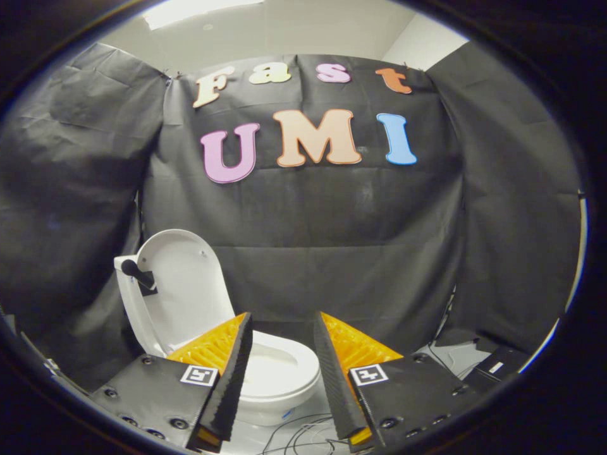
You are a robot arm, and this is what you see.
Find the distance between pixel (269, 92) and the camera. 0.761 m
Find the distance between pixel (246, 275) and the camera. 0.785 m
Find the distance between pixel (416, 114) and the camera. 0.722 m
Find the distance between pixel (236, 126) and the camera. 0.792 m
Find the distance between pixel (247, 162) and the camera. 0.801 m
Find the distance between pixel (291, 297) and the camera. 0.775 m
